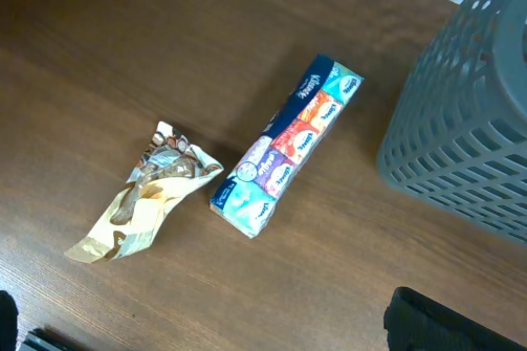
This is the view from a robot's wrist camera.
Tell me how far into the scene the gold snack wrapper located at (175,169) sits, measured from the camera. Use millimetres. About 432 millimetres from the camera.
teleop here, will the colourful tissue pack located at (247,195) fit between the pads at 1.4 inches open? no
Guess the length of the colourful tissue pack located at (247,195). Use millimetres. Best guess, 264 millimetres.
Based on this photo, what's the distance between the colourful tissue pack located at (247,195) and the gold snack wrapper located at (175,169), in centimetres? Approximately 9.7 centimetres.
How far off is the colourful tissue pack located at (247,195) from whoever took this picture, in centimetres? Close to 42.0 centimetres.
